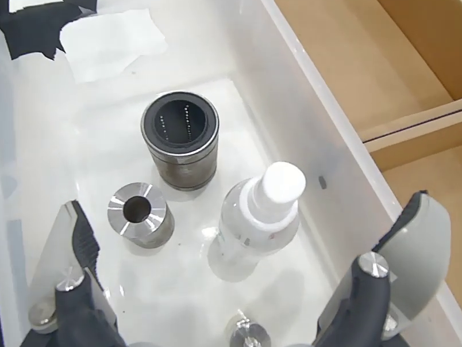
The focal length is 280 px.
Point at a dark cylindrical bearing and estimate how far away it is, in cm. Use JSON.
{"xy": [180, 125], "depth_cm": 20.1}
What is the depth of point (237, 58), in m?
0.260
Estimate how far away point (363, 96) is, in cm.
28.2
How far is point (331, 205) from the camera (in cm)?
19.0
